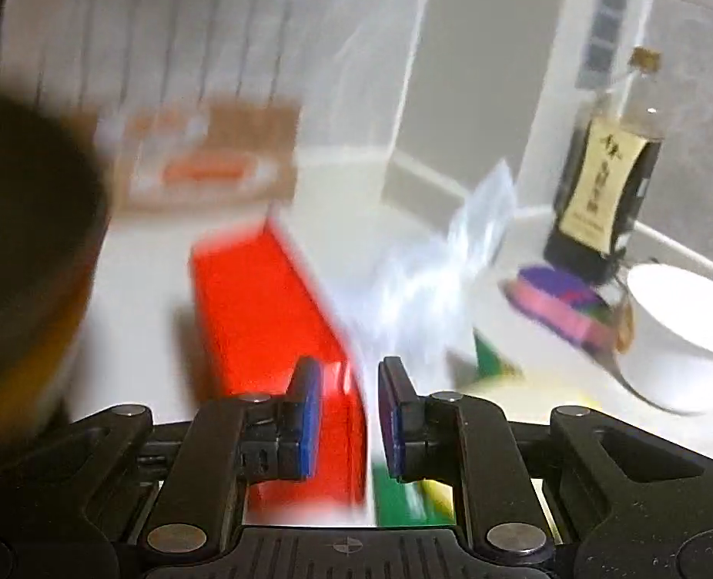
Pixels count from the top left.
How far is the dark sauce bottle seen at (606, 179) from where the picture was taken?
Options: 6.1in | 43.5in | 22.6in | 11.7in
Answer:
22.6in
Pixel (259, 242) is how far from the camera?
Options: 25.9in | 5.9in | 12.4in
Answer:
12.4in
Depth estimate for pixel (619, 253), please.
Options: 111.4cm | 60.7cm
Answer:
60.7cm
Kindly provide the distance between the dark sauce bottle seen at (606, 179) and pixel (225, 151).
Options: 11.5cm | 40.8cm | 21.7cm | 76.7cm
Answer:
40.8cm
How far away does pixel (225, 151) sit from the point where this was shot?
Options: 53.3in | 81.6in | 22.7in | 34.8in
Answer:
22.7in
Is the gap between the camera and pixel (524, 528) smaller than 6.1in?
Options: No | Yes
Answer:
Yes
